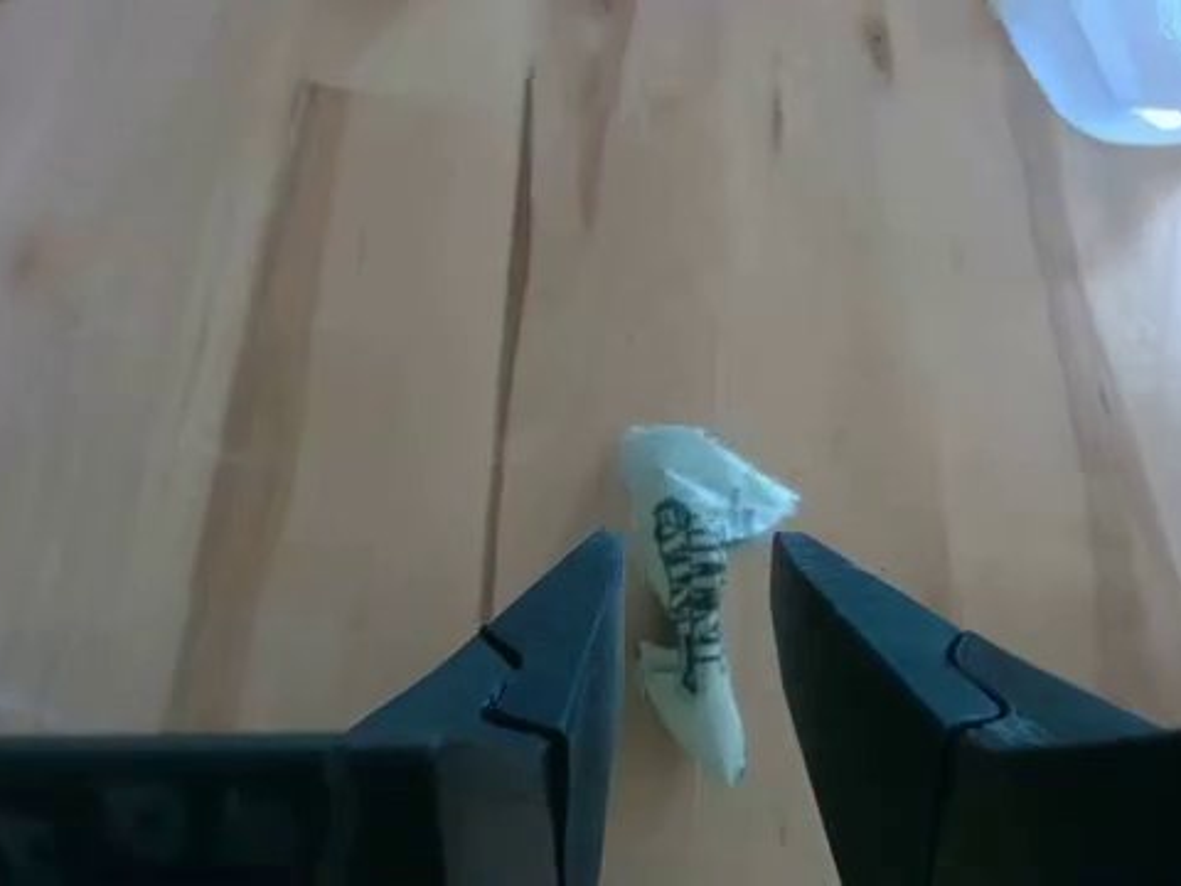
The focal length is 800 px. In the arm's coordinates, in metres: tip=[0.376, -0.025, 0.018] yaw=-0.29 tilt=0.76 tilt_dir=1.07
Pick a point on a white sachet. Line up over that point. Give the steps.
White sachet: at (707, 503)
Spot straight below the gripper: (685, 597)
Error right in the image ≈ 0.004 m
Error up in the image ≈ 0.015 m
Image right, in the arm's axes = (cos(yaw), sin(yaw)) = (cos(-0.29), sin(-0.29)) = (0.958, -0.286)
Image up, in the arm's axes = (-sin(yaw), cos(yaw)) = (0.286, 0.958)
Move = error right × image right + error up × image up = 0.004 × (0.958, -0.286) + 0.015 × (0.286, 0.958) = (0.008, 0.013) m
Goal = tip + move = (0.376, -0.025) + (0.008, 0.013) = (0.384, -0.012) m
Length of the move = √(0.008² + 0.013²) = 0.015 m
Already lined up (within 0.02 m)? 0.015 < 0.02, so yes
